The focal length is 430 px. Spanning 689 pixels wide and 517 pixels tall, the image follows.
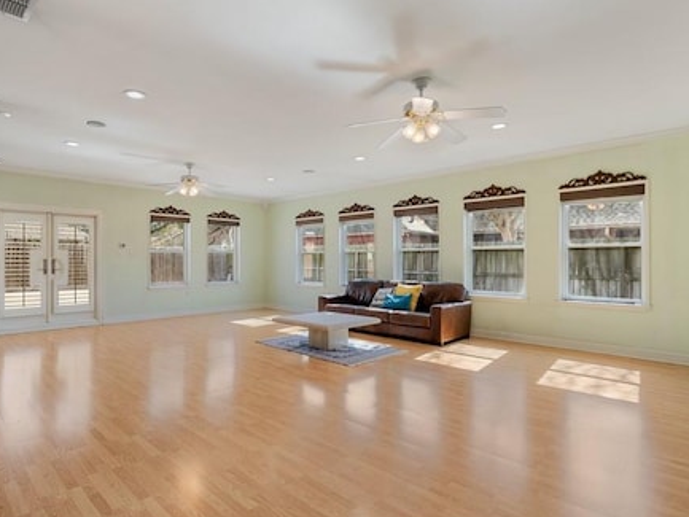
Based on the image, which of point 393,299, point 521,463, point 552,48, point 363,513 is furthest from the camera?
point 393,299

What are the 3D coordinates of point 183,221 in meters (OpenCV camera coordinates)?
(-3.42, -0.77, 8.80)

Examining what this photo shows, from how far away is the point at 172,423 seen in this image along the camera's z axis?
3.07m

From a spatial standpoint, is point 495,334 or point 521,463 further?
point 495,334

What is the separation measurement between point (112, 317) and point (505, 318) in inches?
267

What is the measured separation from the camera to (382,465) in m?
2.60

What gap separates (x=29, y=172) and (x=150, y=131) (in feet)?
11.3

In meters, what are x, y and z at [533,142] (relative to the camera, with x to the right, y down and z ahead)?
(2.36, -1.47, 5.77)

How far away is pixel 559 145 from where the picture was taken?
19.6ft

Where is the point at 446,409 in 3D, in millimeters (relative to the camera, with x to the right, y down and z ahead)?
(811, 1236, 3616)

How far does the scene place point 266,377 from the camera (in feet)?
14.3

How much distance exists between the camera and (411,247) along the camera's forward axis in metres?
7.97

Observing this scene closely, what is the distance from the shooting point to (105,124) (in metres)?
4.48

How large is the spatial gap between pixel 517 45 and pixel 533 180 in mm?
3680

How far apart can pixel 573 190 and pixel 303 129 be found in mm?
3767

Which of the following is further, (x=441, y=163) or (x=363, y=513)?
(x=441, y=163)

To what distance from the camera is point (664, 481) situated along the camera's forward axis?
2572mm

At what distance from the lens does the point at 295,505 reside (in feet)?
6.98

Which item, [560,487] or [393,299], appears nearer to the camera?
[560,487]

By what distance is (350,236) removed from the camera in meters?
8.92

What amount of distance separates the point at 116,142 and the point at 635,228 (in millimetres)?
6586

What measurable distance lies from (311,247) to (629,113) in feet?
20.4

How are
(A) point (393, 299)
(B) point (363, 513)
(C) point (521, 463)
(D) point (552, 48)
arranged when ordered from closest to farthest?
(B) point (363, 513) → (C) point (521, 463) → (D) point (552, 48) → (A) point (393, 299)
